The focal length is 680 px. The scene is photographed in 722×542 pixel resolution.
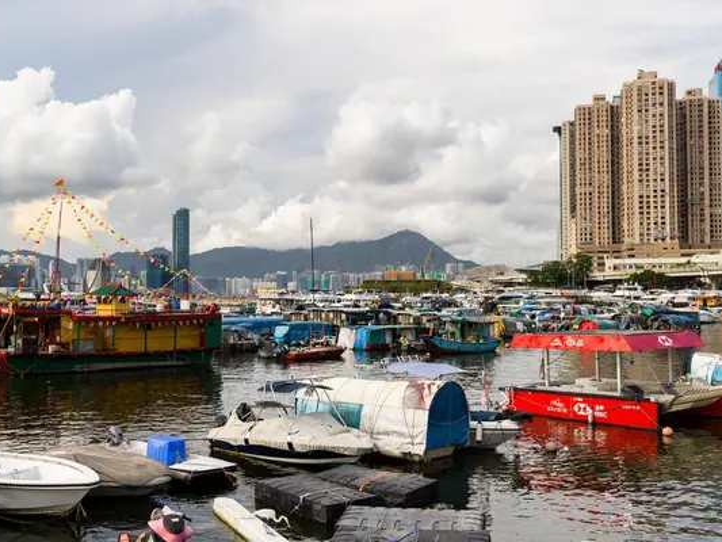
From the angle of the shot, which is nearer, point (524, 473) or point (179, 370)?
point (524, 473)

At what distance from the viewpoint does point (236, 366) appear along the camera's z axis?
5964cm

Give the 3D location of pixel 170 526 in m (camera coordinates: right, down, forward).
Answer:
(-3.61, 4.83, 12.70)

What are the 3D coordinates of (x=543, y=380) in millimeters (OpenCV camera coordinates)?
(10232, 6113, 38015)

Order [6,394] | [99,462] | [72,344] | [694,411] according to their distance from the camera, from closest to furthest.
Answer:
1. [99,462]
2. [694,411]
3. [6,394]
4. [72,344]

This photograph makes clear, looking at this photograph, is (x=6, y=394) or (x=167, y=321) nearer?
(x=6, y=394)

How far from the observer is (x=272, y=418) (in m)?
26.4

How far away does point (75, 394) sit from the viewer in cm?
4241

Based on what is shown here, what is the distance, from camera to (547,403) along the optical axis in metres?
33.2

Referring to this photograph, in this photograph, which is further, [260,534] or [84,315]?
[84,315]

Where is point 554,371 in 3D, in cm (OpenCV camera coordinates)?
(1544, 806, 5418)

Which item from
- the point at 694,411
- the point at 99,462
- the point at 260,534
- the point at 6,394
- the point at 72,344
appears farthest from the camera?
the point at 72,344

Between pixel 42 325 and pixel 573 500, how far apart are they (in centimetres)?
4447

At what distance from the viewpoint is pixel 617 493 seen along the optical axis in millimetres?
21832

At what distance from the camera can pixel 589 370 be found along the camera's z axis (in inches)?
2122

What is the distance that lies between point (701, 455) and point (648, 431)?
11.3ft

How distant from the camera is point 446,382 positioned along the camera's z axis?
2510 cm

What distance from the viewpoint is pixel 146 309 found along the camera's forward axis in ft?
193

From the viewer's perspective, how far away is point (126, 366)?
54238 millimetres

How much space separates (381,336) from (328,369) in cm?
1624

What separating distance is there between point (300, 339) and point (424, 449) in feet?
170

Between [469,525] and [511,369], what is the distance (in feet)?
138

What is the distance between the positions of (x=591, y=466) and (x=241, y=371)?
35761 mm
